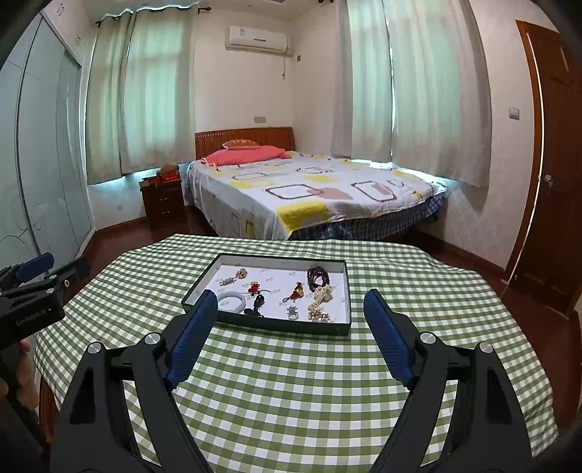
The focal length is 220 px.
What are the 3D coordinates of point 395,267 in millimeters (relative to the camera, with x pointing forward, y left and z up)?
(548, -277, -87)

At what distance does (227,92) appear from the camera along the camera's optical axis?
232.7 centimetres

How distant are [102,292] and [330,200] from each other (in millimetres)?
875

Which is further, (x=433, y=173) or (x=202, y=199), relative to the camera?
(x=202, y=199)

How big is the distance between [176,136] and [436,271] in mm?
2623

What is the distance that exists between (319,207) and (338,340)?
569mm

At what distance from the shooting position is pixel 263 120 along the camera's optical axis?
2.73 m

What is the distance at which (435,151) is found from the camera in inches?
52.95

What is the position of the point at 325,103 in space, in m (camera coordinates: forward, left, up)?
(2.285, -0.401, 1.533)

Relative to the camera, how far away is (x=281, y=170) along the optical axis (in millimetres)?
1636

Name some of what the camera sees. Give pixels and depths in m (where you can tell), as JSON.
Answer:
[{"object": "wooden door", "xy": [553, 175]}, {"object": "dark bead bracelet", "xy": [317, 277]}, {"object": "dark green tray", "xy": [269, 324], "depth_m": 0.377}, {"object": "white bangle", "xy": [233, 301]}]

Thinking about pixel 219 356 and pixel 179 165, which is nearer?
pixel 219 356

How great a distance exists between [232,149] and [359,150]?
132.3 cm

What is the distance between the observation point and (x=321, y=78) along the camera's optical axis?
7.217 feet

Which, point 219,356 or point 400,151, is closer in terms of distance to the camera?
point 219,356

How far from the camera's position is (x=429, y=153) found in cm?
139.5

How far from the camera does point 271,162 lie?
83.47 inches

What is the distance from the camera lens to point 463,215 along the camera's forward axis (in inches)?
53.39
